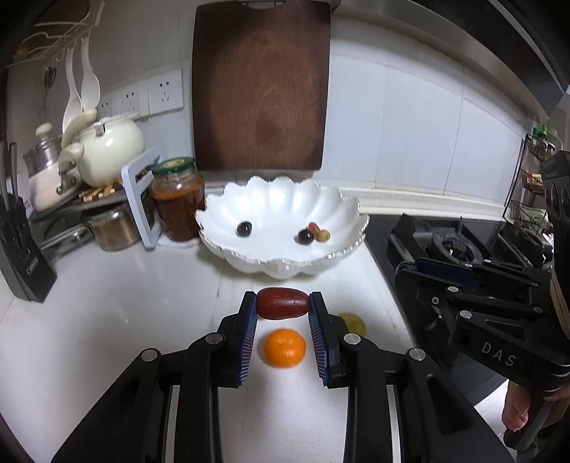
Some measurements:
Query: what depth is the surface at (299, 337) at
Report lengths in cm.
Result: 21.3 centimetres
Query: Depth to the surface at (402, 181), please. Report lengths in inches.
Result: 19.8 inches
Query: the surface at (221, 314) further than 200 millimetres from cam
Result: yes
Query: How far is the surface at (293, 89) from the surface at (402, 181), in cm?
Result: 36.0 centimetres
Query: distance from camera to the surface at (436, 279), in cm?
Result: 11.4 centimetres
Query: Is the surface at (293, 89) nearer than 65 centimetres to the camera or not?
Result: yes
